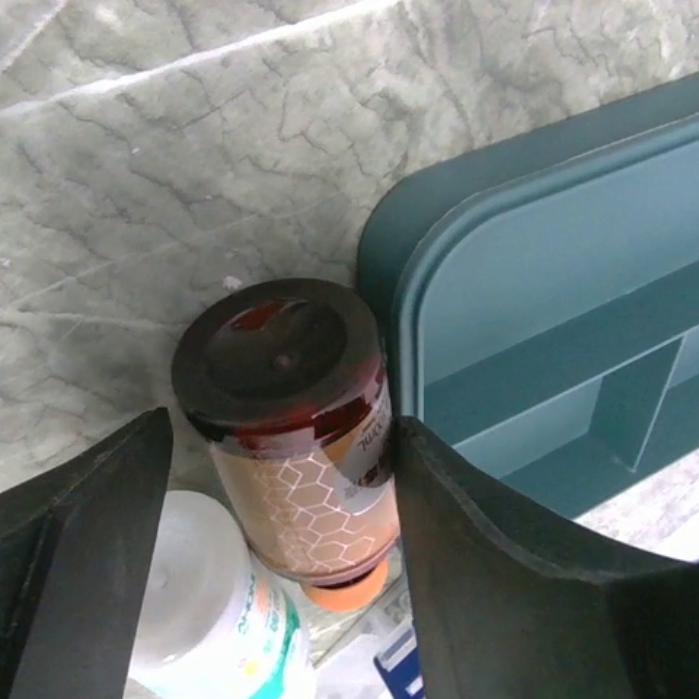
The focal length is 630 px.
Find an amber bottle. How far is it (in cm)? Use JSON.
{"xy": [302, 488], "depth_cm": 12.9}
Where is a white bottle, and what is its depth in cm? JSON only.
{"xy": [204, 597], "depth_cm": 14.8}
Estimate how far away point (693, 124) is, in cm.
14.2
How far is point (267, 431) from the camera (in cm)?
11.9
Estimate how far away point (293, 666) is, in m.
0.181
